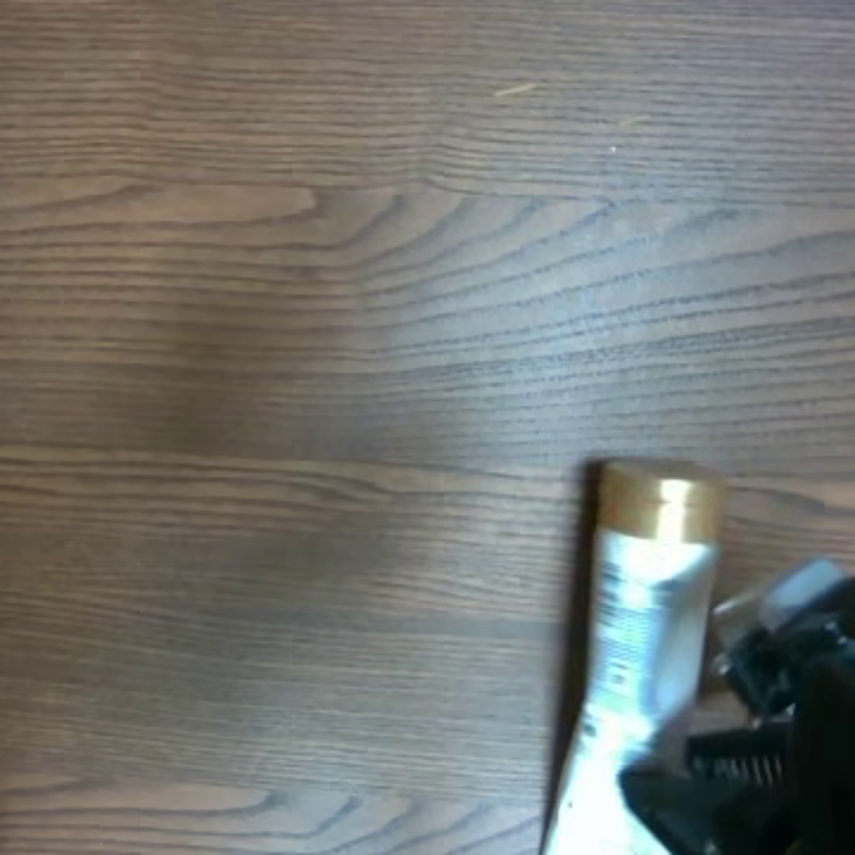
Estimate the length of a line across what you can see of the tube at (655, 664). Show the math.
Physical size ≈ 4.6 cm
Edge pixels: (591, 654), (699, 671)
Size in pixels = sqrt((699 - 591)^2 + (671 - 654)^2) = 109 px
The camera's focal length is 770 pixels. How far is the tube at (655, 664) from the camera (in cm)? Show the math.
Depth = focal length * physical size / size in pixels = 770 * 4.6 / 109 = 32.5 cm
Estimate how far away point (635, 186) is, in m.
0.348
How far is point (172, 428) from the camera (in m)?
0.365
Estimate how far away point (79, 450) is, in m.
0.368
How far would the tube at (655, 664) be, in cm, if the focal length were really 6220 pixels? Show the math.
Depth = focal length * physical size / size in pixels = 6220 * 4.6 / 109 = 262.5 cm
